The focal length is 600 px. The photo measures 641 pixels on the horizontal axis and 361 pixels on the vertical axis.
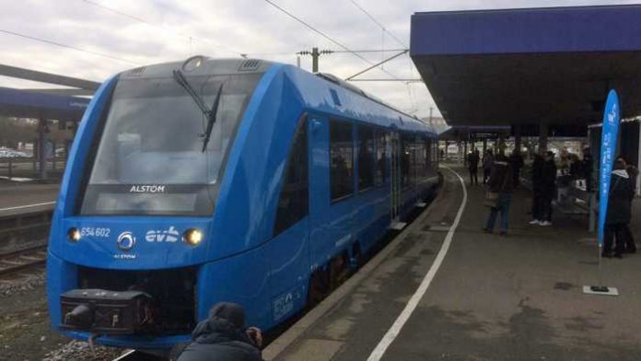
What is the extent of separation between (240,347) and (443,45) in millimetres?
8000

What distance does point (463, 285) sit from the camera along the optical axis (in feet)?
25.3

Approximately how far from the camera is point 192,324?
491cm

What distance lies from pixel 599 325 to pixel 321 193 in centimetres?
320

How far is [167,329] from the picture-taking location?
4906 millimetres

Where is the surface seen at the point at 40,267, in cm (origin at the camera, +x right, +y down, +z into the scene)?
(-527, 164, 1127)

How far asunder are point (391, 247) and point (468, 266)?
173 cm

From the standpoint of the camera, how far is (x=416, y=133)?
16359 mm

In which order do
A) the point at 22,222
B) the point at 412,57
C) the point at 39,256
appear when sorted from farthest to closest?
the point at 22,222
the point at 39,256
the point at 412,57

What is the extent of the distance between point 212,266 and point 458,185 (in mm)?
24567

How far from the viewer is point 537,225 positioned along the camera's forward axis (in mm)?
13406

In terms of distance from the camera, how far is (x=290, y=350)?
5227 mm

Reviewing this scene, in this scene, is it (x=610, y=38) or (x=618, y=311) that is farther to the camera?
(x=610, y=38)

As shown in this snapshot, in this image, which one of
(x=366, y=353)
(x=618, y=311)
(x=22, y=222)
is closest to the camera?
(x=366, y=353)

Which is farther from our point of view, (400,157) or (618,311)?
(400,157)

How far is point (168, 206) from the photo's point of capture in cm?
518

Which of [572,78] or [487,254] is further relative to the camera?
[572,78]

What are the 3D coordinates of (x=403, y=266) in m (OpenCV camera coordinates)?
(1.23, 1.27, 8.81)

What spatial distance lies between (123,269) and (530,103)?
17.5 meters

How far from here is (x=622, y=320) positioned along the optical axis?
617 cm

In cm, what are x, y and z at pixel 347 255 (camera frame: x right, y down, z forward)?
(38, 106, 841)

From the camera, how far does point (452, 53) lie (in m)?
10.0

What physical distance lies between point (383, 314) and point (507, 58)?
6171 millimetres
